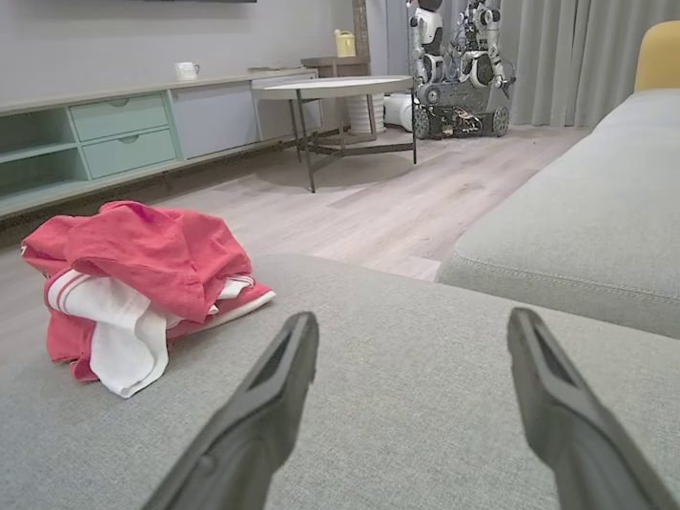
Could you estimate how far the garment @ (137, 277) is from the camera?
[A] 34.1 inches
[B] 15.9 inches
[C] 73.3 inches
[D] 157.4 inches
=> B
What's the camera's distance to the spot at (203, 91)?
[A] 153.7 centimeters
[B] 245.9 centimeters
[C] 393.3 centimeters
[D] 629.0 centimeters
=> B
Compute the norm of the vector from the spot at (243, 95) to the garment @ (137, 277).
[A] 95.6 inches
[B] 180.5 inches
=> A
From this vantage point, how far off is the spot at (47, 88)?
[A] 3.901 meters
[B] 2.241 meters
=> B
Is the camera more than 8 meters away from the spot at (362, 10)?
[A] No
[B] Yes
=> A
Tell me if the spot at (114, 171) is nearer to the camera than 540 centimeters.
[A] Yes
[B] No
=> A
